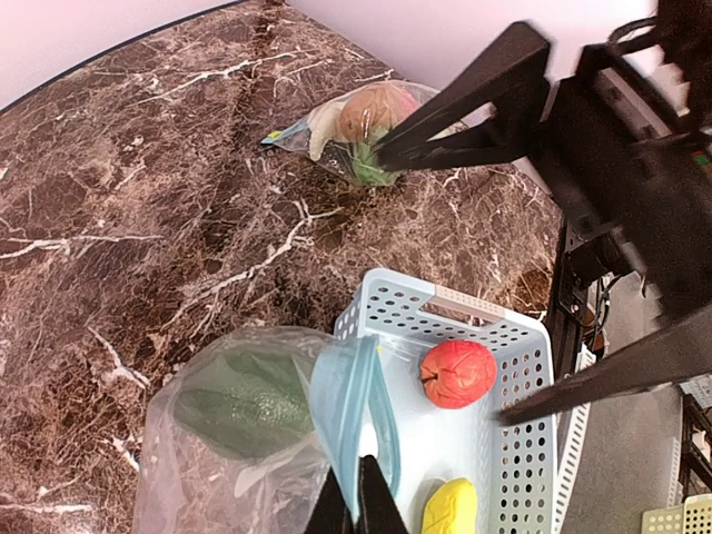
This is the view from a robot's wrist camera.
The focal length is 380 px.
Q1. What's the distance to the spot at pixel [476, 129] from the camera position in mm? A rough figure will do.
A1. 155

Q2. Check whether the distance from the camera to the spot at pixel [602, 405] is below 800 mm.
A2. yes

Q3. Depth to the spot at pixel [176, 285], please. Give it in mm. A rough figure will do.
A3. 309

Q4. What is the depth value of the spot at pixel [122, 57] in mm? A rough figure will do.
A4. 398

